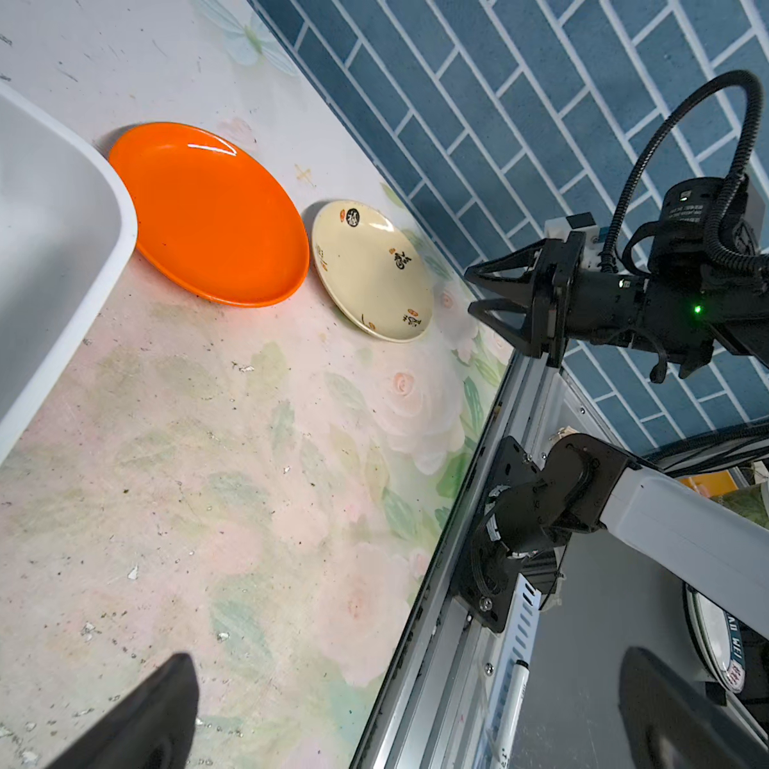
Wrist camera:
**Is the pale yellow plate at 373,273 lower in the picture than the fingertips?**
No

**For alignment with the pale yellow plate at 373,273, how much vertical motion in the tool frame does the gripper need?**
Up: 12 mm

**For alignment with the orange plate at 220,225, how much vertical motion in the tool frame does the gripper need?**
Up: 63 mm

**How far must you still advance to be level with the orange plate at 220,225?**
About 321 mm

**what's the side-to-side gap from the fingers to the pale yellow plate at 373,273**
Left: 29 mm

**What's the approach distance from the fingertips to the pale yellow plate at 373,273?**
About 414 mm

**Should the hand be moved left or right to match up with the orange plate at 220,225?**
Left

